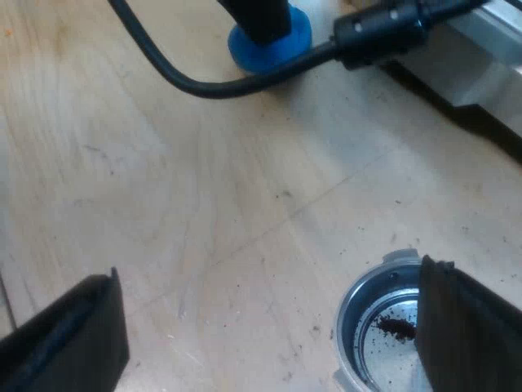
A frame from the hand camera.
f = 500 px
Prompt: Checking: how far is the holder at <363, 314> from my camera right now? Give it in mm.
Response: 200 millimeters

Prompt: what depth is the surface at <113, 153> at
Give it in mm.
Response: 289 millimeters

Prompt: Guess how far the surface at <199, 360> is from the lens. Give it in mm.
Response: 218 millimeters

Prompt: Is the surface at <74, 42> or is the surface at <460, 325> the farther one from the camera?
Response: the surface at <74, 42>

